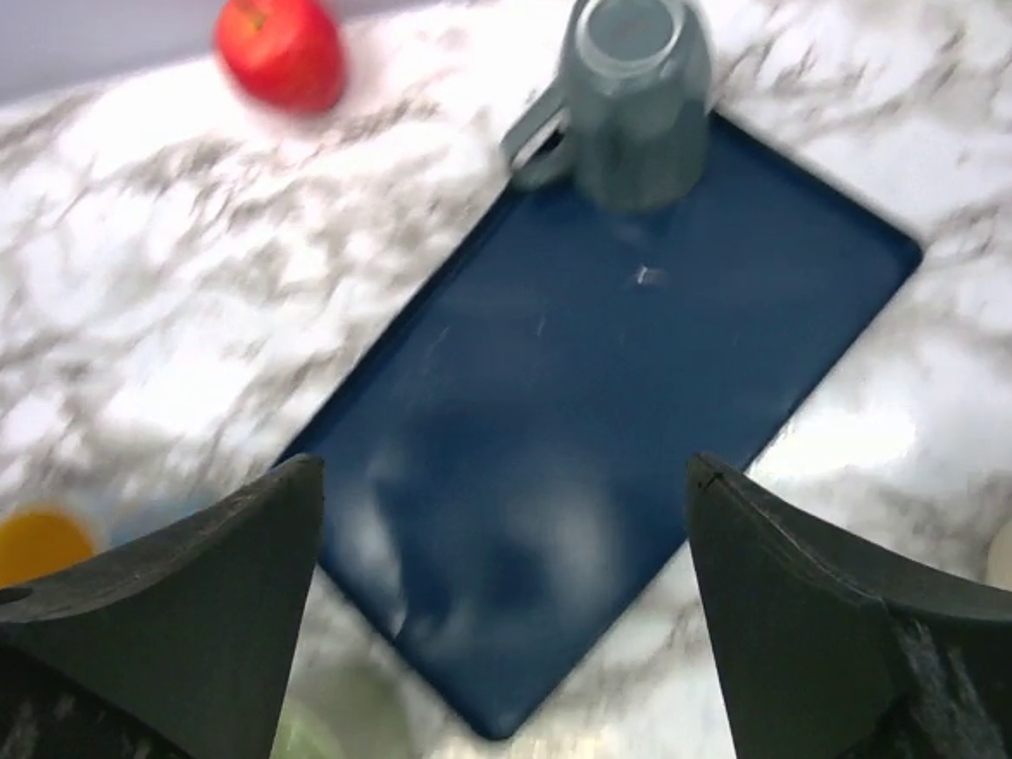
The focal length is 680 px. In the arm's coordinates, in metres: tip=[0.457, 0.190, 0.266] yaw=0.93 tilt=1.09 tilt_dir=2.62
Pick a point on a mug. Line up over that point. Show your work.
Mug: pixel (626, 92)
Where the gripper would land: (616, 500)
Offset right in the image ≈ 0.023 m
Offset up in the image ≈ 0.175 m
Image right, in the arm's axes = (cos(yaw), sin(yaw)) = (cos(0.93), sin(0.93)) = (0.598, 0.802)
Image up, in the arm's axes = (-sin(yaw), cos(yaw)) = (-0.802, 0.598)
Move = offset right * image right + offset up * image up = 0.023 * (0.598, 0.802) + 0.175 * (-0.802, 0.598) = (-0.127, 0.123) m
Target = tip + move = (0.457, 0.190) + (-0.127, 0.123) = (0.330, 0.313) m
Length of the move = sqrt((-0.127)^2 + 0.123^2) = 0.177 m
Lined up already (within 0.02 m)? 0.177 >= 0.02, so no
